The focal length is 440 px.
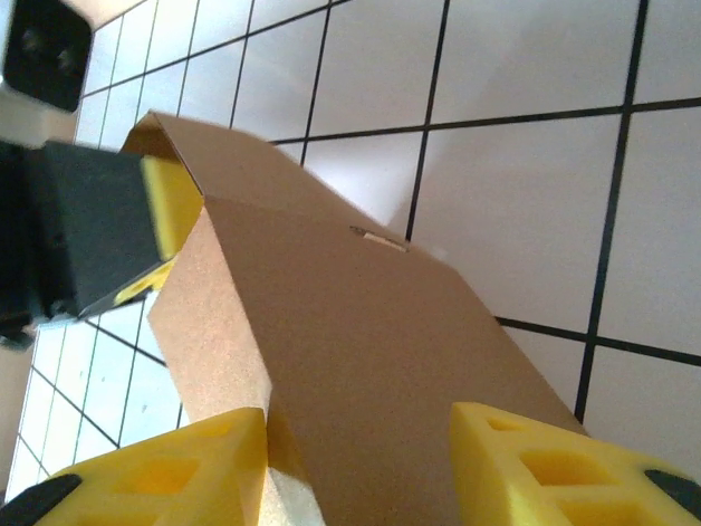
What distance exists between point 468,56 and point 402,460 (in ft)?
0.732

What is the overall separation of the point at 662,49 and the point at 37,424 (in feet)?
2.472

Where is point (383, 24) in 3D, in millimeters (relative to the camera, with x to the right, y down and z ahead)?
(21, -155, 285)

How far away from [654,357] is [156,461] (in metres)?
0.182

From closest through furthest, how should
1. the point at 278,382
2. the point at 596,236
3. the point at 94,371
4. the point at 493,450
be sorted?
the point at 493,450 < the point at 278,382 < the point at 596,236 < the point at 94,371

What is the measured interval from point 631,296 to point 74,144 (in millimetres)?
218

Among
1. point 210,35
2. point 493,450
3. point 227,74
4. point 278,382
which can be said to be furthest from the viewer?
point 210,35

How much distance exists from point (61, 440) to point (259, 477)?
0.582 meters

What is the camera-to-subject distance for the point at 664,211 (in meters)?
0.176

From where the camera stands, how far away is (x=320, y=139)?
308 millimetres

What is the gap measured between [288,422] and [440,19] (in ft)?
0.827

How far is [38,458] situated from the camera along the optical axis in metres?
0.570

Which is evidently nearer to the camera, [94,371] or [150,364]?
[150,364]

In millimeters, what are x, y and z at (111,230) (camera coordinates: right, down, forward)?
(-82, -11, 150)

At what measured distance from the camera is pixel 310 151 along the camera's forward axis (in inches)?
12.31

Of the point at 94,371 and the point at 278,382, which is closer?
the point at 278,382

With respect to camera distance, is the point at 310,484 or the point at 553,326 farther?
the point at 553,326

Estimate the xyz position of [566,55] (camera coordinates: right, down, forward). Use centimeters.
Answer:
(10.2, -9.8, 20.8)

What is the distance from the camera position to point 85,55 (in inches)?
7.41

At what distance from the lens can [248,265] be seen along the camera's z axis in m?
0.111

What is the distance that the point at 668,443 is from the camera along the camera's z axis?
0.543ft

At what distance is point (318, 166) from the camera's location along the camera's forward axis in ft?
1.004

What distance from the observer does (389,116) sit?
272 mm
